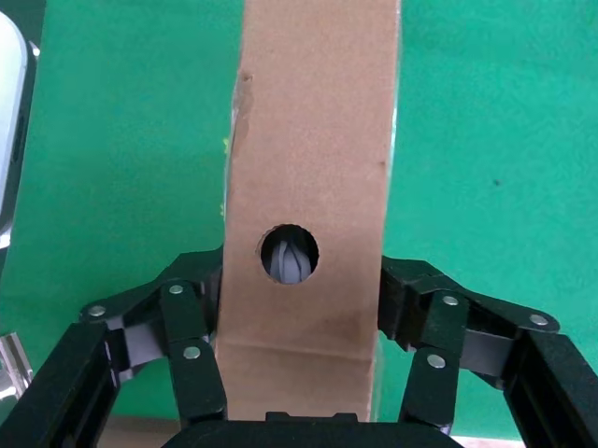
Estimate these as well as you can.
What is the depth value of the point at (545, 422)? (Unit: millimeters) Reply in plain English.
The point at (545, 422) appears at a camera distance of 94 mm.
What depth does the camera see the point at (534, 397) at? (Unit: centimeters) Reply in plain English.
The range from the camera to the point at (534, 397) is 9.9 cm.
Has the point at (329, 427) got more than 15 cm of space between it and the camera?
No
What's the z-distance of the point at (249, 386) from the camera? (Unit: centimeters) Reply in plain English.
The range from the camera to the point at (249, 386) is 12.5 cm.
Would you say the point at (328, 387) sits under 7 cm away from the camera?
No
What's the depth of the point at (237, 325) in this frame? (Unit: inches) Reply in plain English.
Along the camera's viewing axis, the point at (237, 325) is 4.9 in out.
